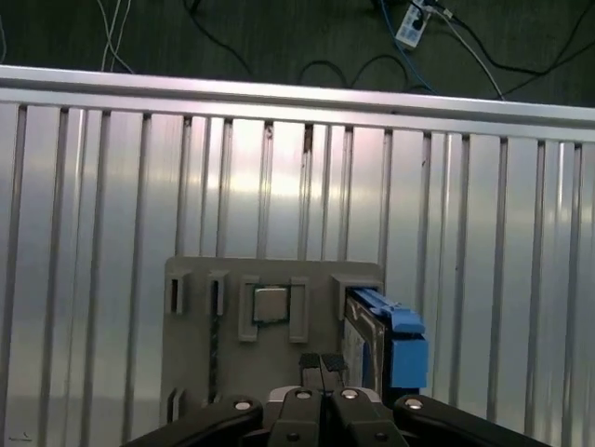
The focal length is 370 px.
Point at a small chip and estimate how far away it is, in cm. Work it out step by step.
Location: (271, 304)
Edges: (270, 287), (270, 323)
Size in the image = 323 - 287 = 36 px
Actual size ≈ 3.4 cm
Distance = focal length · actual size / size in the image = 370 · 3.4 / 36 = 34.9 cm
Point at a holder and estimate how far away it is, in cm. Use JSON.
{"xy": [205, 326], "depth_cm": 35.0}
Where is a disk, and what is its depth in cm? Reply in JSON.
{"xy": [358, 340], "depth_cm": 26.5}
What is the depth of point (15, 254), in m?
0.354
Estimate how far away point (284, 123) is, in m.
0.366
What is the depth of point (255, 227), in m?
0.362
